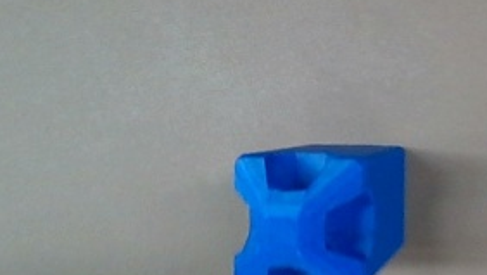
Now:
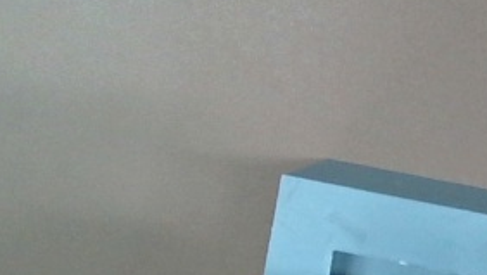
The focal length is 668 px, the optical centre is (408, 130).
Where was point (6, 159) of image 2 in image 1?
[482, 144]
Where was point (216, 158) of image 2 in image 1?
out of view
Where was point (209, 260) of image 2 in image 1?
out of view
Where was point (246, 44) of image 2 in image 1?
out of view
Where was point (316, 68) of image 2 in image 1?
out of view
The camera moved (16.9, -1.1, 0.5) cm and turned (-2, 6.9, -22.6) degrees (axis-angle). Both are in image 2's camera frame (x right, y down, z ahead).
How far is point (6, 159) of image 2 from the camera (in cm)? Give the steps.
Match in image 1: (482, 144)
Lens distortion: too large to triangulate
Estimated depth ≈ 28.4 cm
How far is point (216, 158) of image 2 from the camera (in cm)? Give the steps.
Match in image 1: out of view, so can't triangulate
Estimated depth ≈ 28.2 cm
